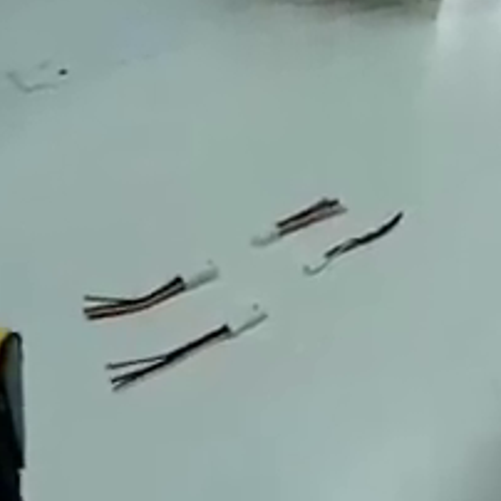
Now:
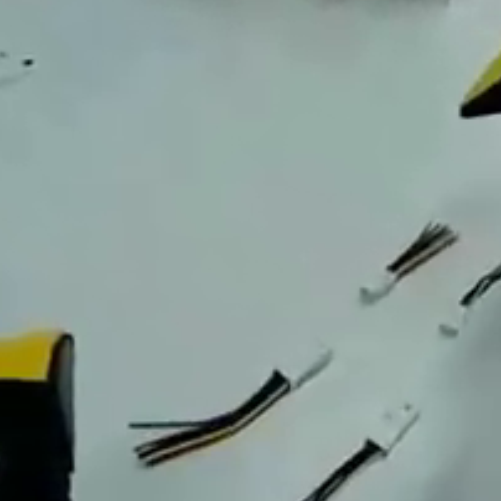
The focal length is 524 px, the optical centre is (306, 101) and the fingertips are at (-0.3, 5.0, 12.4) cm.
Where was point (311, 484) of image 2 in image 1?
[177, 345]
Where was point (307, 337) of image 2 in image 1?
[207, 261]
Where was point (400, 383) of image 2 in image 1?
[262, 296]
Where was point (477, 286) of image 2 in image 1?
[343, 244]
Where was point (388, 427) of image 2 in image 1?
[239, 319]
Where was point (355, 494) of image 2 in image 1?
[208, 357]
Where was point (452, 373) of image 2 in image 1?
[305, 296]
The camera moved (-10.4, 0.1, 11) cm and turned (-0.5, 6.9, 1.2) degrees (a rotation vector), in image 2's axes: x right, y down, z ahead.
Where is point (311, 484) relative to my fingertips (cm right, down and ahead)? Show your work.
Match in image 1: (177, 345)
Lens distortion: too large to triangulate
Depth ≈ 15.2 cm
Right of the camera ≈ 0.2 cm
Down from the camera ≈ 13.8 cm
From the fingertips = (right, down, depth) - fingertips = (0.2, 13.8, 15.2) - (-0.3, 5.0, 12.4) = (0.5, 8.8, 2.8) cm
Between the fingers? no
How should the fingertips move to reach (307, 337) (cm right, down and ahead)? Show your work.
Match in image 1: (207, 261)
Lens distortion: noticeable, but triangulation still works here
Without the rotation = (207, 261) rotated by (0.5, -6.9, -1.2) degrees = (144, 264)
Shift in x = 144 - 307 = -163 px
Pixels from centre = 144 - 306 = -162 px
Depth = (focal length × move right - pixels from centre × move ahead) / shift = (524 × (-10.4) - (-162) × 11) / (-163) = (-5449.6 - (-1782)) / (-163) = -3667.6 / (-163) = 22.5 cm
Right of the camera ≈ 0.1 cm
Down from the camera ≈ 10.9 cm
From the fingertips = (right, down, depth) - fingertips = (0.1, 10.9, 22.5) - (-0.3, 5.0, 12.4) = (0.4, 5.9, 10.1) cm
Between the fingers? no
